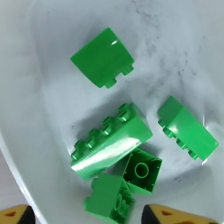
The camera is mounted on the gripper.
From where this photo was taken, how far away is the white tray at [0, 114]? Answer in centimeters. About 10.6 centimetres
Is the gripper more to the left than the white tray at [0, 114] is? No
